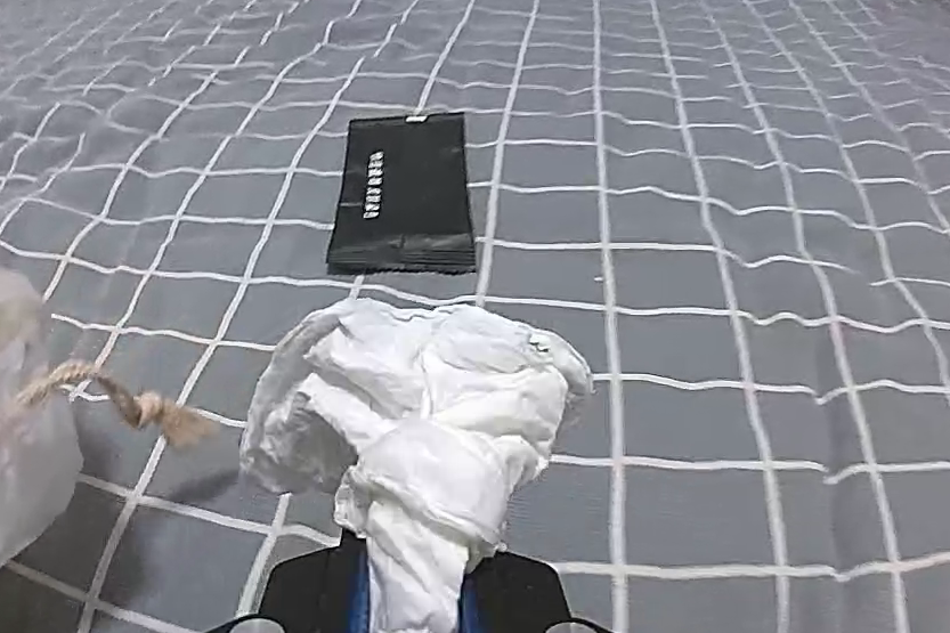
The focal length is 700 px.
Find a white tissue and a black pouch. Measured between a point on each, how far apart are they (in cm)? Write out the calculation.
White tissue: at (417, 414), depth ~ 10.9 cm
Black pouch: at (405, 213), depth ~ 30.0 cm
Difference in the image plane ~ 6.4 cm
Depth difference = 30.0 - 10.9 = 19.1 cm
Distance = sqrt(difference in the image plane**2 + depth difference**2) = sqrt(6.4**2 + 19.1**2) = 20.1 cm
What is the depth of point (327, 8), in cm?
53.7
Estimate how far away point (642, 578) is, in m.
0.175
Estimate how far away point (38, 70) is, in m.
0.496
